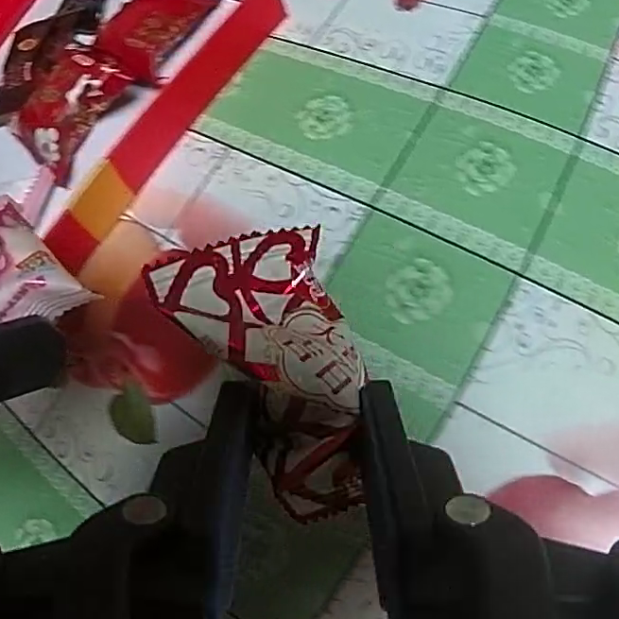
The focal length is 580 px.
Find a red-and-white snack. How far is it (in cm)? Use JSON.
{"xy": [250, 296], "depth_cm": 12.2}
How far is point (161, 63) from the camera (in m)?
0.26
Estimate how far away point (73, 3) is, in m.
0.29
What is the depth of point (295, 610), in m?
0.15
